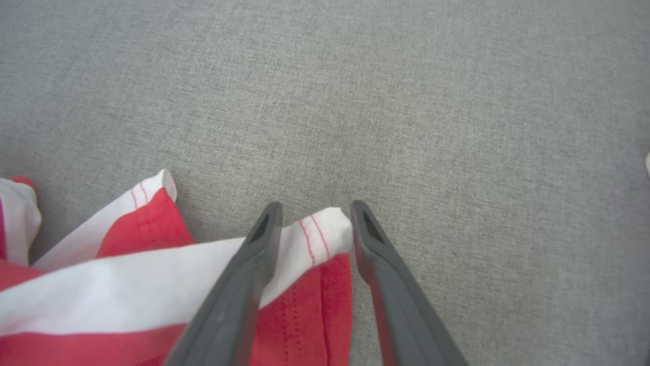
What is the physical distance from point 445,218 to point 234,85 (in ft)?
0.420

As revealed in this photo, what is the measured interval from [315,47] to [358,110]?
0.152 feet

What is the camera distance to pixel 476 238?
11.2 cm

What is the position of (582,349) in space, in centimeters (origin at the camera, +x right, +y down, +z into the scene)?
(11.2, 6.4, 10.1)

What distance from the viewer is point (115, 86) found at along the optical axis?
139 mm

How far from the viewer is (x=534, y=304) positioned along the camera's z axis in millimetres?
105

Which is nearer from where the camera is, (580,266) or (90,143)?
(580,266)

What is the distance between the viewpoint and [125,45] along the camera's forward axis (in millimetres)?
146

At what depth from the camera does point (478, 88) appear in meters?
0.126

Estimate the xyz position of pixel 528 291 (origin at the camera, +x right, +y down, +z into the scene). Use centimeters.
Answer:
(8.9, 3.9, 10.6)

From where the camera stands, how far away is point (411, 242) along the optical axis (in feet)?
0.370

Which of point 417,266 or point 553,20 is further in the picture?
point 553,20

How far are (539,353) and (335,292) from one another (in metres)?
0.091

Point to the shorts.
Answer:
(126, 285)

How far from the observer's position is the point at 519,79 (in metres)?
0.126

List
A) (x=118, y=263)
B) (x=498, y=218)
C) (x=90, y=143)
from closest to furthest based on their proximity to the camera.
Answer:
(x=118, y=263), (x=498, y=218), (x=90, y=143)

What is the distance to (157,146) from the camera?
0.129 metres

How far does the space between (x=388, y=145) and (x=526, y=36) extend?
10.4cm
